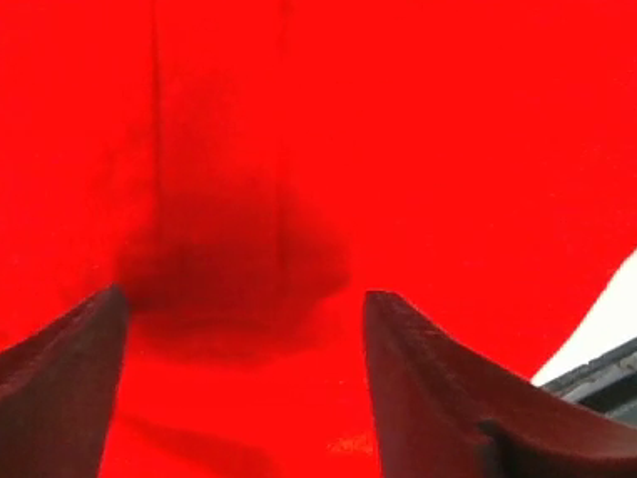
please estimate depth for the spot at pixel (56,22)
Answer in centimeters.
12.6 cm.
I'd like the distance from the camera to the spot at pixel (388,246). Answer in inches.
The spot at pixel (388,246) sits about 6.6 in away.
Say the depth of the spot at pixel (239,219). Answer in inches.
Roughly 6.1 in.
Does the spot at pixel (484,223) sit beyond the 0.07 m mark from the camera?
yes
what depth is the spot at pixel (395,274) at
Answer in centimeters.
17.2 cm, roughly.
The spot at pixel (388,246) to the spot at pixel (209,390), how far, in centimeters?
That's roughly 6.1 cm.
